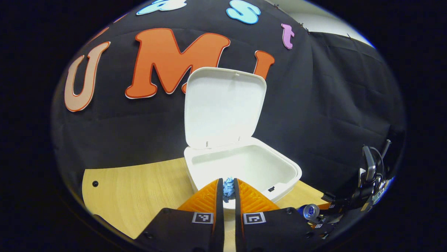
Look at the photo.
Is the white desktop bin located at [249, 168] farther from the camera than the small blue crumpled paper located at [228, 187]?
Yes.
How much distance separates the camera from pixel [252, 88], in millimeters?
254 millimeters.
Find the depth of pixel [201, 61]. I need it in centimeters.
36.7 centimeters.
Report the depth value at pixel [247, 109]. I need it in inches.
10.9 inches.
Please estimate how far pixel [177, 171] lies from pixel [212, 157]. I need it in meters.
0.314 meters.
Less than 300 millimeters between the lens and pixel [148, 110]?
No.
